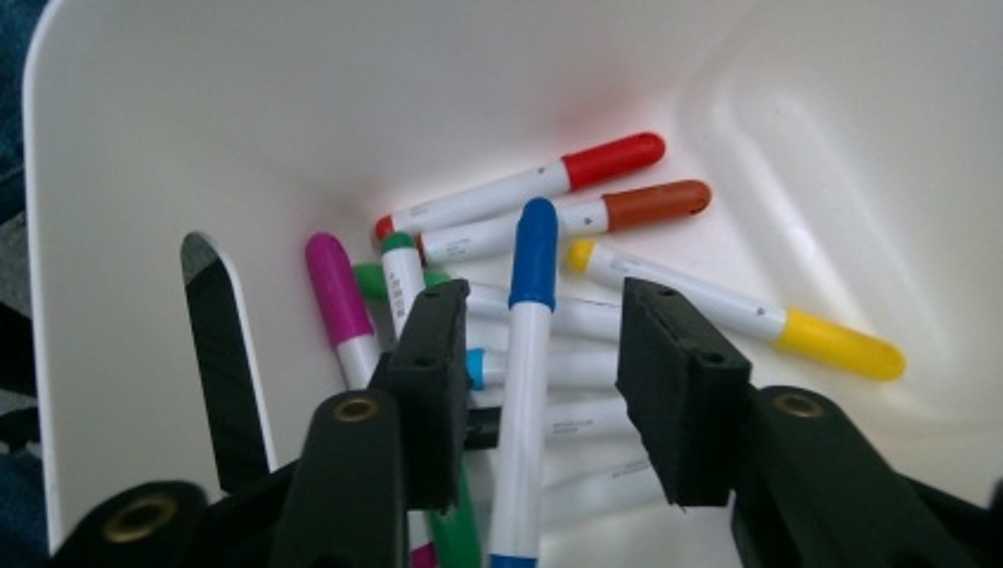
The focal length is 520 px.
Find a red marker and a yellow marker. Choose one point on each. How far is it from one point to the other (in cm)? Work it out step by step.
Red marker: at (533, 183), depth ≈ 22.8 cm
Yellow marker: at (732, 313), depth ≈ 20.8 cm
Difference across the image ≈ 9.7 cm
Depth difference = 22.8 - 20.8 = 2.0 cm
Total distance = √(difference across the image² + depth difference²) = √(9.7² + 2.0²) = 9.9 cm
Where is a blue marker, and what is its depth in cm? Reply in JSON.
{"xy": [528, 379], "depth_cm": 15.8}
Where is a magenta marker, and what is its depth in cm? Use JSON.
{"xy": [341, 311], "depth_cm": 19.7}
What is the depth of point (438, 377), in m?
0.077
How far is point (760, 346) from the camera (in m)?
0.215
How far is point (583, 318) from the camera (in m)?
0.214
